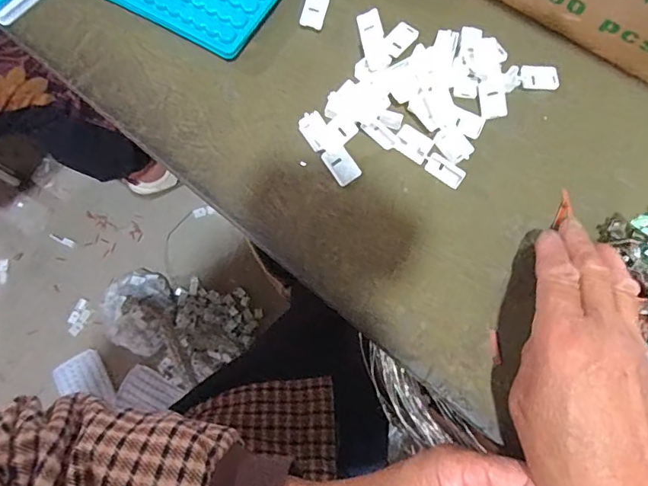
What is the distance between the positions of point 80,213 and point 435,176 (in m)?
0.95

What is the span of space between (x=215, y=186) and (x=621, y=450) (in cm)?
27.5

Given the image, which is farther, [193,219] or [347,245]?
[193,219]

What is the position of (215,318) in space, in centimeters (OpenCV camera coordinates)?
(-21.1, 14.4, 96.0)

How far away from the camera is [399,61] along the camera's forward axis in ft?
1.16

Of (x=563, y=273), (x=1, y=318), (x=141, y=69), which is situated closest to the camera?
(x=563, y=273)

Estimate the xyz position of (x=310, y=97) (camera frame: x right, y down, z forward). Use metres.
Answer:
(-0.010, -0.108, 0.354)

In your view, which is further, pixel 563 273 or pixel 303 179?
pixel 303 179

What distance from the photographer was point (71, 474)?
10.46 inches

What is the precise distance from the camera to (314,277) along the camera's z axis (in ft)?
1.04

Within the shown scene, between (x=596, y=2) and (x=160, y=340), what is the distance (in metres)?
0.90

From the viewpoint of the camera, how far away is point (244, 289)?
3.346 feet

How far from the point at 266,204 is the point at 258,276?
0.71 m

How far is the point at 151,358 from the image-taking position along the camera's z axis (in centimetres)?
98.1

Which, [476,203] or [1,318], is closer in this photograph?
[476,203]

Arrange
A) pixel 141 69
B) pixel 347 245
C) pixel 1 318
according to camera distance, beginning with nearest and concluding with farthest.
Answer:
pixel 347 245 → pixel 141 69 → pixel 1 318

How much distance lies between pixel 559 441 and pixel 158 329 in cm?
84.1

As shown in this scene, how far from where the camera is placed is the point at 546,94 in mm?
356

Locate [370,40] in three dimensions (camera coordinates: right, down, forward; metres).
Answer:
(0.035, -0.153, 0.358)

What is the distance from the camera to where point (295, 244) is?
0.32 metres

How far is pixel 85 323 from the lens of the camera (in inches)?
40.15

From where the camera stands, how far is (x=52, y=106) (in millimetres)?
646

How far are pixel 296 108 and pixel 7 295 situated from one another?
37.59 inches
